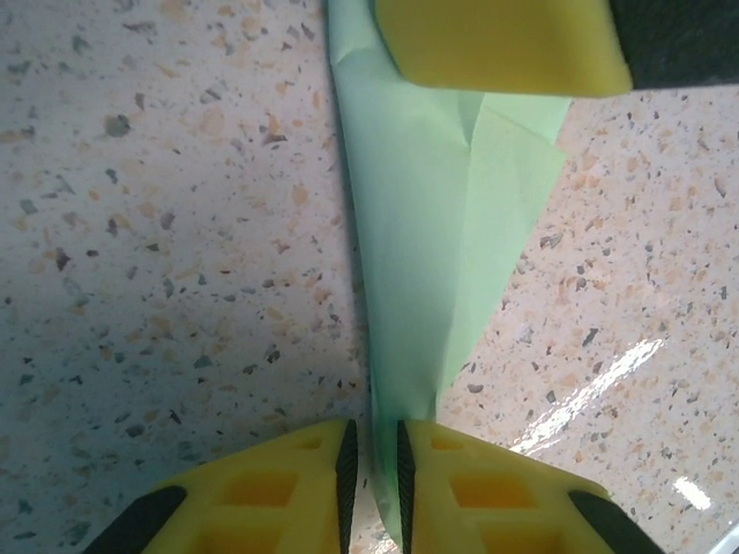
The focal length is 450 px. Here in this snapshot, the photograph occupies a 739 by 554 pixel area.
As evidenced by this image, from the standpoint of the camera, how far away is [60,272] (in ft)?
0.234

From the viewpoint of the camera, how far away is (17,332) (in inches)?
2.79

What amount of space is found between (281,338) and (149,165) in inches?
1.48

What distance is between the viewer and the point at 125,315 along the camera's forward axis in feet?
0.248

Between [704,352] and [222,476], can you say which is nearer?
[222,476]

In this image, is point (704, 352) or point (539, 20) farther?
point (704, 352)

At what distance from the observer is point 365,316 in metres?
0.091

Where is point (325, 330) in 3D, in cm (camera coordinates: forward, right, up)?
(8.8, -0.9, -1.1)

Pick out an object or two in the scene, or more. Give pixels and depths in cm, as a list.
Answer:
- speckled beige tabletop (172, 231): 7.6 cm

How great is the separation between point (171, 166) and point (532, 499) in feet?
0.245

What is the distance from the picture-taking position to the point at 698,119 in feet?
0.368

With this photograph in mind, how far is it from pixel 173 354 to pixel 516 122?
80mm

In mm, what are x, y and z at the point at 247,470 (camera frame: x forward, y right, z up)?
(69, -19, -30)

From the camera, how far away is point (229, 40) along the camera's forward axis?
0.074 m

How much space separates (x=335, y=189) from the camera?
84mm

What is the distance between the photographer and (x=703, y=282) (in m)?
0.123

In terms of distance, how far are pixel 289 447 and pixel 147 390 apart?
2.7 centimetres
